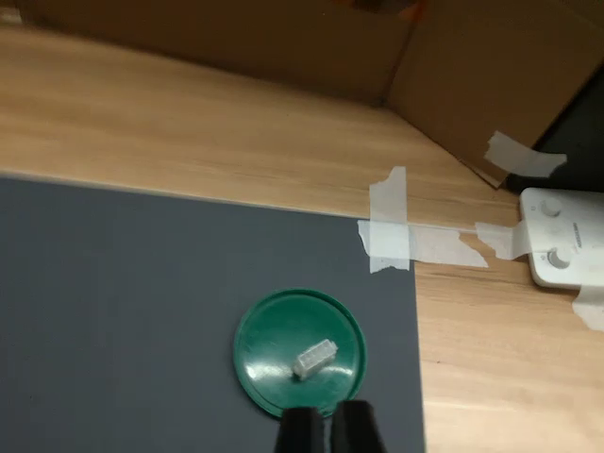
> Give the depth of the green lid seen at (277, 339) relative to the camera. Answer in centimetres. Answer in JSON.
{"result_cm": 37.7}
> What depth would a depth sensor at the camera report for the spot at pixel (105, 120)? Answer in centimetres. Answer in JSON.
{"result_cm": 44.6}
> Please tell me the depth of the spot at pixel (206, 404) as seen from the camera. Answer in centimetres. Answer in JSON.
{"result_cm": 35.4}
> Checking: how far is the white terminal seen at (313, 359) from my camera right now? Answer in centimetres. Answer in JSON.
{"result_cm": 34.9}
